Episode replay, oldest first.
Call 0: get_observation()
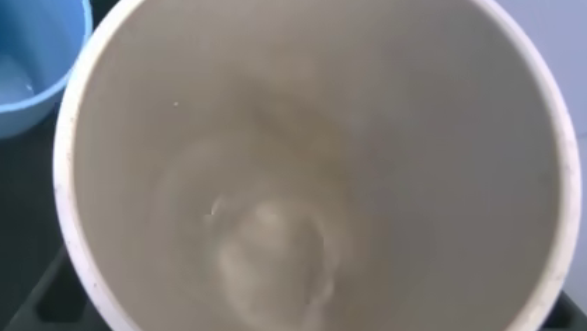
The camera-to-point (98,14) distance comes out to 28.8 centimeters.
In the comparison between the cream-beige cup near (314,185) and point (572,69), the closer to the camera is the cream-beige cup near (314,185).
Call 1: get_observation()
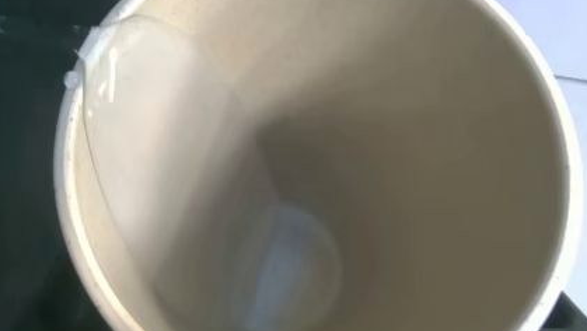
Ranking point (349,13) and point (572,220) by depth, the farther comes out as point (349,13).
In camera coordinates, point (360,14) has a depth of 9.5 centimeters.
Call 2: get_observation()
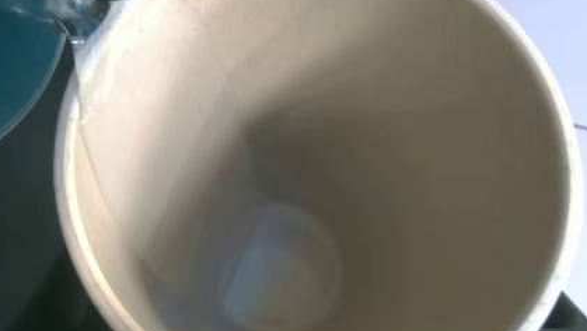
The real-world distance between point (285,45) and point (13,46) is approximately 6.5 centimeters.
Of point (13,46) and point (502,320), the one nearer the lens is point (502,320).
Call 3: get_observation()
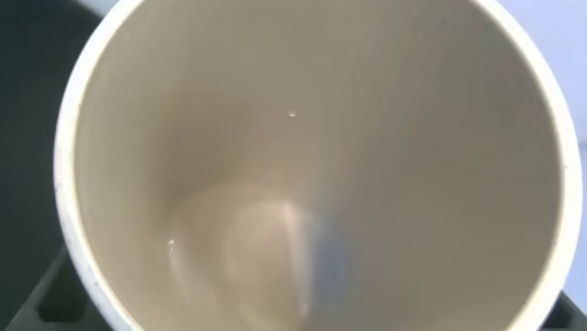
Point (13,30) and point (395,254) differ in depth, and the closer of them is point (395,254).
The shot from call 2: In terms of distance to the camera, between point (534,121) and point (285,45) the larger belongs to point (285,45).
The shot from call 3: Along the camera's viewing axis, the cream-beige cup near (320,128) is 12.5 centimeters out.
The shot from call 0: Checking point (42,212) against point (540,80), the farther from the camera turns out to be point (42,212).
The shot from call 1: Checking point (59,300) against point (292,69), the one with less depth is point (59,300).
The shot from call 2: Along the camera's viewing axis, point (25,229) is 24.4 centimeters out.
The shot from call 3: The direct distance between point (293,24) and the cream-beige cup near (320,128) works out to 3.3 centimeters.
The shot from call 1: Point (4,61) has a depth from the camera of 22.9 centimeters.
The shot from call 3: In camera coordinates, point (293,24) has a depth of 9.9 centimeters.
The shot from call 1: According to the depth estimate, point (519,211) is 8.1 centimeters from the camera.
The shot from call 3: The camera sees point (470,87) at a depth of 9.0 centimeters.
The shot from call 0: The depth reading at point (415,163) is 11.3 centimeters.
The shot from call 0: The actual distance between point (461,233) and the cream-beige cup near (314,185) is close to 5.5 centimeters.
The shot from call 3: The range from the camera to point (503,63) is 8.3 centimeters.
